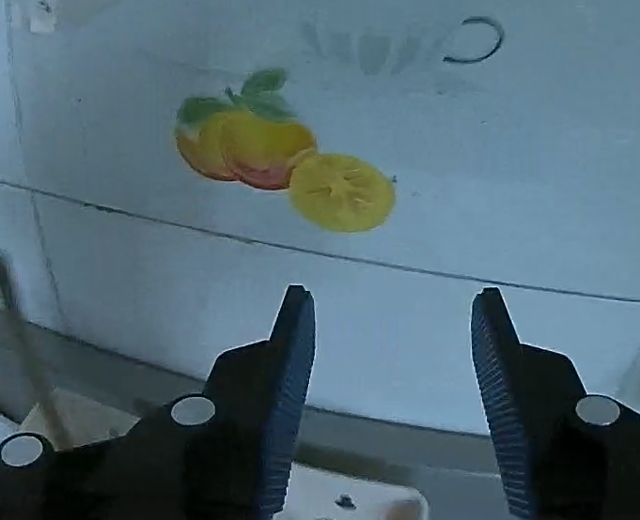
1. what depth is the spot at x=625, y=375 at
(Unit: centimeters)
26.6cm
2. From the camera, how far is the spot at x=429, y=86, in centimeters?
20.8cm
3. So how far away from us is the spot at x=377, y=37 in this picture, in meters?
0.202m
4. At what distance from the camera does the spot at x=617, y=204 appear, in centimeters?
21.5cm
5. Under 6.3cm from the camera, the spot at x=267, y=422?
No
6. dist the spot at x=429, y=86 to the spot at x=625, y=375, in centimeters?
18.2cm
